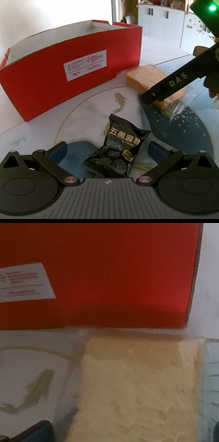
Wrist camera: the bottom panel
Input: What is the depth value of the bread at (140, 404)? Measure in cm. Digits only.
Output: 13.4
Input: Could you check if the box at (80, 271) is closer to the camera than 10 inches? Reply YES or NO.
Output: YES
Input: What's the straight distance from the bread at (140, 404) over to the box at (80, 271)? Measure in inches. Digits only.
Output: 3.6
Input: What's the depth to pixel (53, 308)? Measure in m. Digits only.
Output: 0.191
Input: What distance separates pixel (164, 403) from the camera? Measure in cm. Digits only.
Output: 13.2
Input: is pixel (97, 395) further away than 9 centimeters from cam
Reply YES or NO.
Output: YES
